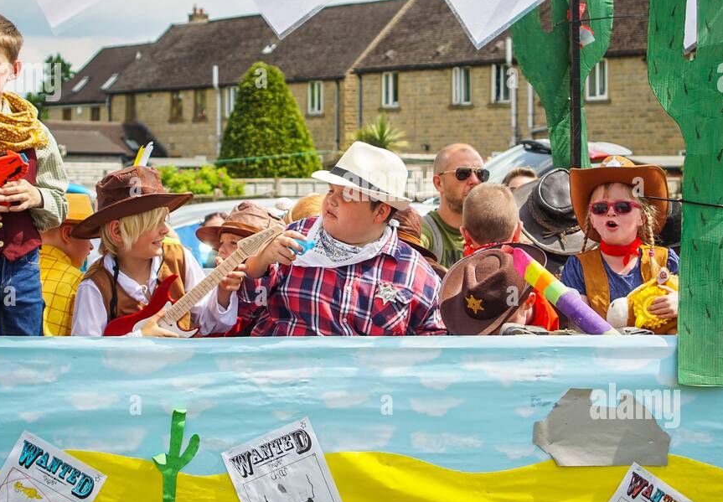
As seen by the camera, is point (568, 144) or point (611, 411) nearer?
point (611, 411)

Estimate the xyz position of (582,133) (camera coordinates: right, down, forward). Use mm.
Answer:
(1168, -619, 5337)

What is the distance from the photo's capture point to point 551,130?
5.53 m

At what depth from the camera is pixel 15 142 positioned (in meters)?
3.39

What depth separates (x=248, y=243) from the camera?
322cm

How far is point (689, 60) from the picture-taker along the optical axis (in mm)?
3133

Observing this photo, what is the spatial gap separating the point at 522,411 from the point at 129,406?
116 centimetres

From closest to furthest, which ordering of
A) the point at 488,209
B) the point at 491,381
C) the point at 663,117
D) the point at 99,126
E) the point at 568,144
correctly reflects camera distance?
the point at 491,381
the point at 488,209
the point at 568,144
the point at 663,117
the point at 99,126

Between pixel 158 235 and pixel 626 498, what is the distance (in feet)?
6.28

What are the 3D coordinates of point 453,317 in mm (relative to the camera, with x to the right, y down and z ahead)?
(312, 223, 3441)

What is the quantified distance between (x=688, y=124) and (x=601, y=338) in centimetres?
71

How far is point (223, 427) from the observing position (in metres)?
3.00

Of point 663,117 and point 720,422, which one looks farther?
point 663,117

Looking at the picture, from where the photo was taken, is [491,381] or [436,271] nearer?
[491,381]

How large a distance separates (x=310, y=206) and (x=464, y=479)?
201cm

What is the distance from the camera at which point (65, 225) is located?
14.1 feet

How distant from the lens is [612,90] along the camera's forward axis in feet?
112

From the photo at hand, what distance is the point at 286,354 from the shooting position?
303cm

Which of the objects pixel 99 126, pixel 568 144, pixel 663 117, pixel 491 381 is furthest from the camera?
pixel 99 126

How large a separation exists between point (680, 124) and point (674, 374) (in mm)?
772

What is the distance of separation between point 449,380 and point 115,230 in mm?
1478

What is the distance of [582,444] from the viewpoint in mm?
3063

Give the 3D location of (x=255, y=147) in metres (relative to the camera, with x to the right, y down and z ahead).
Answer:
(-4.06, -3.97, 38.91)
